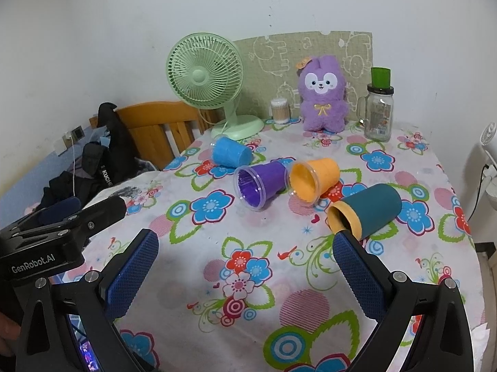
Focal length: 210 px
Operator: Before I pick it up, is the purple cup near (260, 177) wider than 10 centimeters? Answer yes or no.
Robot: No.
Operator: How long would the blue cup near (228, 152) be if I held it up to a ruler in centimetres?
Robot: 9.0 centimeters.
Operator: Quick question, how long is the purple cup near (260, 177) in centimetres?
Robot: 9.5 centimeters.
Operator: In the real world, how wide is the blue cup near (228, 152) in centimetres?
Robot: 6.0 centimeters.
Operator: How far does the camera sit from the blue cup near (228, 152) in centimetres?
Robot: 45.7 centimeters.
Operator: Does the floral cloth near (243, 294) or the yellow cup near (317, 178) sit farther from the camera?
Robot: The yellow cup.
